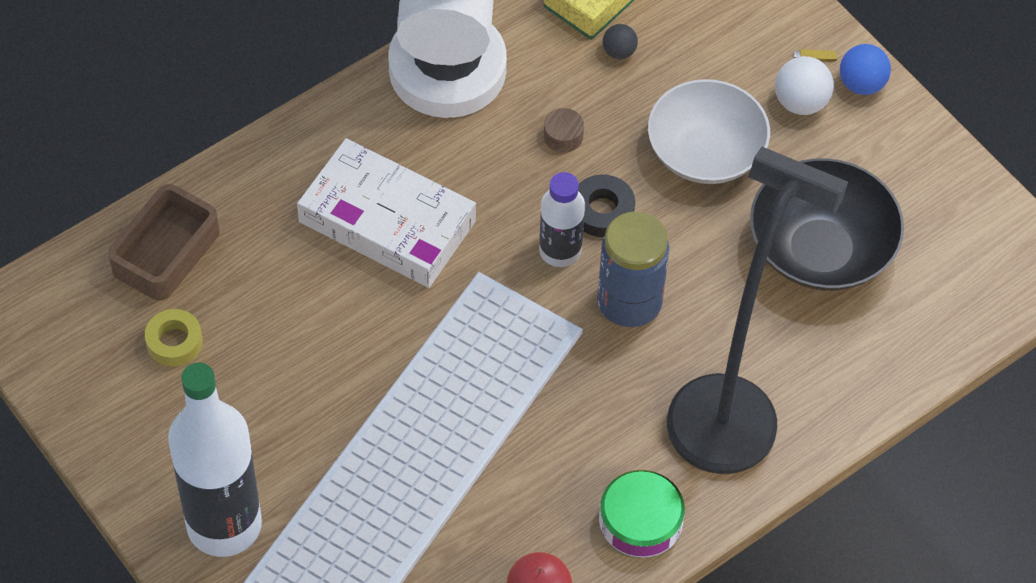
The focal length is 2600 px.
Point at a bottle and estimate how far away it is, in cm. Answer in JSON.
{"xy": [562, 221], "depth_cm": 271.3}
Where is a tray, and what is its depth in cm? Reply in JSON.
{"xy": [163, 242], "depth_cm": 279.3}
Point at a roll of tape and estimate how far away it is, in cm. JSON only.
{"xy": [609, 192], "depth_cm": 282.2}
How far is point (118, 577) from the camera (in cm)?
336.1
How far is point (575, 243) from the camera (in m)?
2.76
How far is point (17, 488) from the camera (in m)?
3.42
